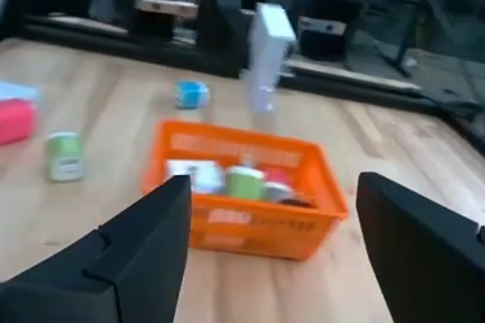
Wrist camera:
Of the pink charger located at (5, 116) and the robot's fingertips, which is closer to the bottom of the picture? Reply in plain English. The robot's fingertips are nearer the bottom of the picture than the pink charger located at (5, 116).
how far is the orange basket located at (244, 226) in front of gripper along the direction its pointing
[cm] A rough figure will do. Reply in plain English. The remaining forward travel before the fingers are even with the orange basket located at (244, 226) is 17 centimetres.
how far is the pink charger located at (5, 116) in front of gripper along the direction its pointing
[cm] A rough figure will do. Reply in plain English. The remaining forward travel before the fingers are even with the pink charger located at (5, 116) is 26 centimetres.
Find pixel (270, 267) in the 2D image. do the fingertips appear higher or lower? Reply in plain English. The fingertips are higher in the 2D image.
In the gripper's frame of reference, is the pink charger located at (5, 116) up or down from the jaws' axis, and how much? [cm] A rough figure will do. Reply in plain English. For the arm to point straight at the pink charger located at (5, 116), its up/down shift in the gripper's own frame is 7 centimetres down.
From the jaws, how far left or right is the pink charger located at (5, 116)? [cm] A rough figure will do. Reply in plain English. Measured sideways from the fingers, the position of the pink charger located at (5, 116) is 23 centimetres to the left.
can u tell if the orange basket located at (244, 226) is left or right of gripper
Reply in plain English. The side of the gripper that the orange basket located at (244, 226) is on is the left.
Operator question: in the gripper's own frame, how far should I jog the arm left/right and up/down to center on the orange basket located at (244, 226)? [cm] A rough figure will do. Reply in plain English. The sideways and vertical offset from the gripper's axis to the orange basket located at (244, 226) is 1 centimetre to the left and 12 centimetres down.
